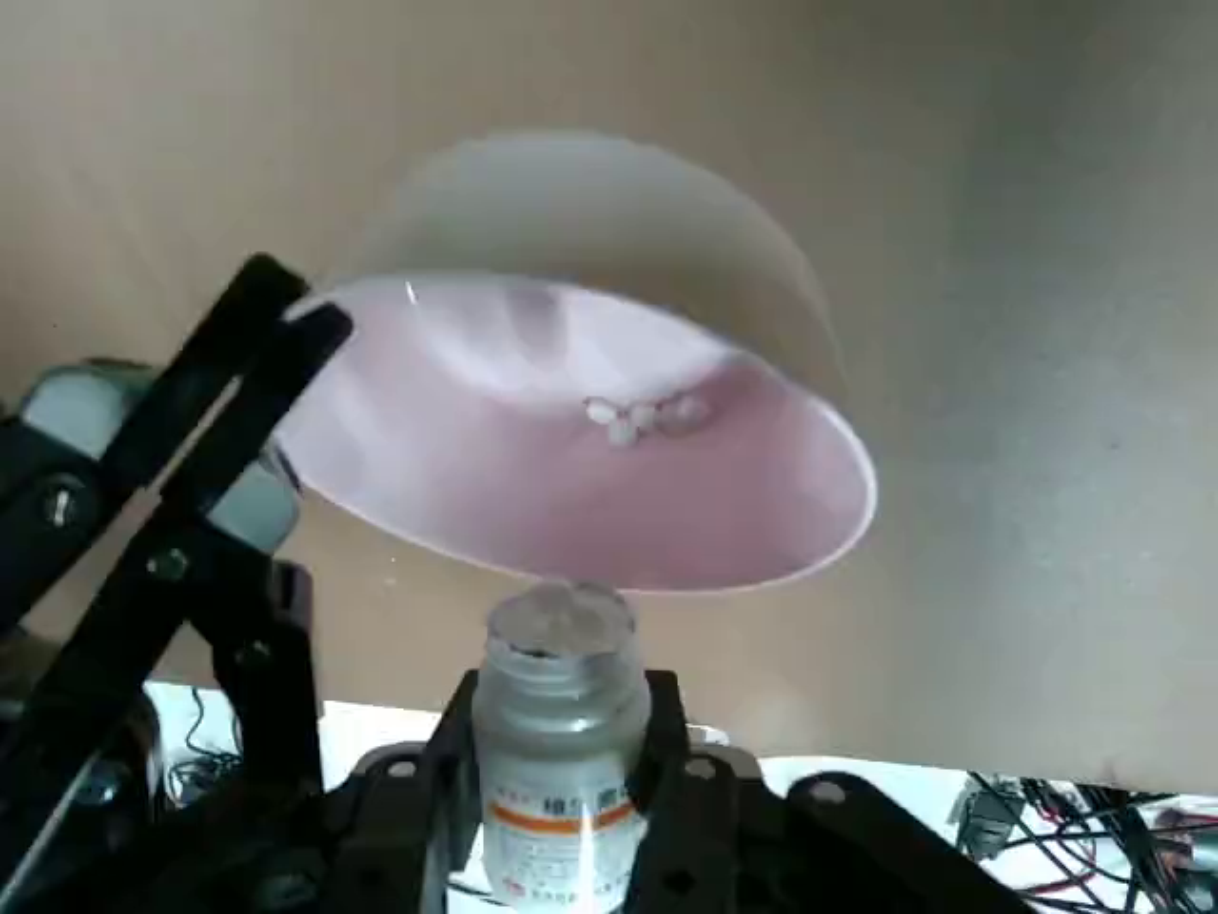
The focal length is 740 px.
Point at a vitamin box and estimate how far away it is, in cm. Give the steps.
Pixel: (562, 732)
Edge pixels: (476, 748), (642, 748)
Size in the image = 642 - 476 = 166 px
Physical size ~ 2.8 cm
Distance from the camera = focal length * physical size / size in the image = 740 * 2.8 / 166 = 12.5 cm
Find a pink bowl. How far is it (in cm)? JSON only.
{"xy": [573, 448], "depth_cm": 20.1}
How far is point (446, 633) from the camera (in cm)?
55.8
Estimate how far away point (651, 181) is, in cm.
11.0
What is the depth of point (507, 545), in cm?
19.4
